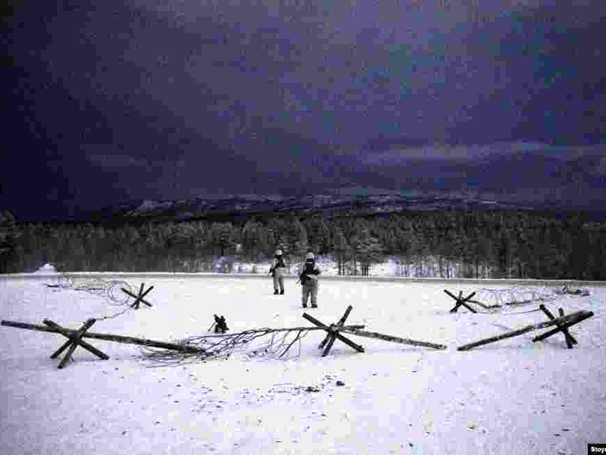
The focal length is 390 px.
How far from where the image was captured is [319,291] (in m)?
23.2

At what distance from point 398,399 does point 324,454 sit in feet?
7.44

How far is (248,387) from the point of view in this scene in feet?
25.5

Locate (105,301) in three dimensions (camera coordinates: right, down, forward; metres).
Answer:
(-10.16, 3.82, 20.55)

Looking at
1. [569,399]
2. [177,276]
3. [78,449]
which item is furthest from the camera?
[177,276]

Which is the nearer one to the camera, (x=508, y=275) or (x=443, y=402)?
(x=443, y=402)

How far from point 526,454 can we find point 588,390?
2.95 metres

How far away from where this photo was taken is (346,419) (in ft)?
20.6

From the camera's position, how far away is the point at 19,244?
73.9 meters

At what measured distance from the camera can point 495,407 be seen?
6550 millimetres

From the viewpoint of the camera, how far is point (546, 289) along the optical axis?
2126cm

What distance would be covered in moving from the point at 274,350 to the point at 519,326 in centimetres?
792

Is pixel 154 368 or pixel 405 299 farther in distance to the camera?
pixel 405 299

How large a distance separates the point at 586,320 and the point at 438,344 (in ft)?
21.5

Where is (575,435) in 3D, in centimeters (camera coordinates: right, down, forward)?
(391, 299, 556)

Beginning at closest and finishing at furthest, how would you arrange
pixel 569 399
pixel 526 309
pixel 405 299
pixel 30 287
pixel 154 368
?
1. pixel 569 399
2. pixel 154 368
3. pixel 526 309
4. pixel 405 299
5. pixel 30 287

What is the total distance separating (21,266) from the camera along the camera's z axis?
2970 inches

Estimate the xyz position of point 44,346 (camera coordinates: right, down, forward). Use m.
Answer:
(-7.24, 3.34, 11.23)

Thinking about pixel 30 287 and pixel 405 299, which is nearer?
pixel 405 299

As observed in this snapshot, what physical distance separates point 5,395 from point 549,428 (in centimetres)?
954

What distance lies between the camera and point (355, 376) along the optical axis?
27.3 feet

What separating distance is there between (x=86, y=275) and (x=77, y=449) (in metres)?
32.3

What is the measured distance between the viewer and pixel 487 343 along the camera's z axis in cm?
992
